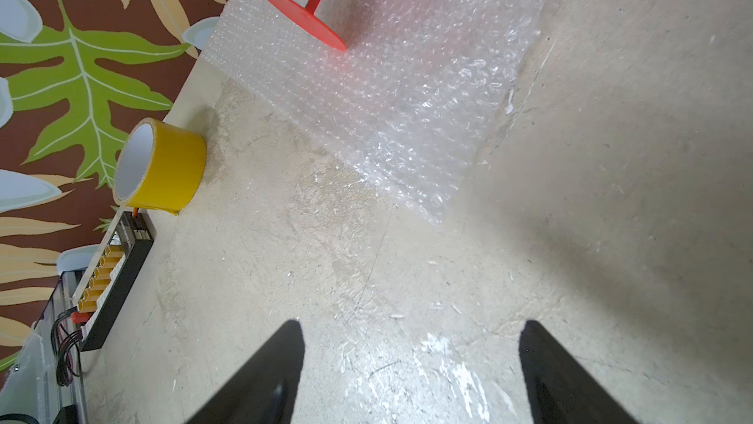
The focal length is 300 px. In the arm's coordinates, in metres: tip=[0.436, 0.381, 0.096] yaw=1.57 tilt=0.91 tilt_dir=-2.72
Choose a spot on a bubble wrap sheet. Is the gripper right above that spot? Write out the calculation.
Bubble wrap sheet: pixel (432, 7)
Spot straight below the gripper: (479, 316)
Offset right in the image ≈ -0.017 m
Offset up in the image ≈ 0.200 m
Image right, in the arm's axes = (cos(yaw), sin(yaw)) = (cos(1.57), sin(1.57)) = (0.001, 1.000)
Image up, in the arm's axes = (-sin(yaw), cos(yaw)) = (-1.000, 0.001)
Move = offset right × image right + offset up × image up = -0.017 × (0.001, 1.000) + 0.200 × (-1.000, 0.001) = (-0.200, -0.017) m
Goal = tip + move = (0.436, 0.381) + (-0.200, -0.017) = (0.236, 0.364) m
Length of the move = √((-0.200)² + (-0.017)²) = 0.201 m
Lined up (within 0.02 m)? 0.201 ≥ 0.02, so no
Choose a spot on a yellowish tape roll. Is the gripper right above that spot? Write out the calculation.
Yellowish tape roll: pixel (161, 158)
Spot straight below the gripper: (479, 316)
Offset right in the image ≈ -0.304 m
Offset up in the image ≈ 0.125 m
Image right, in the arm's axes = (cos(yaw), sin(yaw)) = (cos(1.57), sin(1.57)) = (0.001, 1.000)
Image up, in the arm's axes = (-sin(yaw), cos(yaw)) = (-1.000, 0.001)
Move = offset right × image right + offset up × image up = -0.304 × (0.001, 1.000) + 0.125 × (-1.000, 0.001) = (-0.125, -0.304) m
Goal = tip + move = (0.436, 0.381) + (-0.125, -0.304) = (0.311, 0.077) m
Length of the move = √((-0.125)² + (-0.304)²) = 0.329 m
Lined up (within 0.02 m)? 0.329 ≥ 0.02, so no
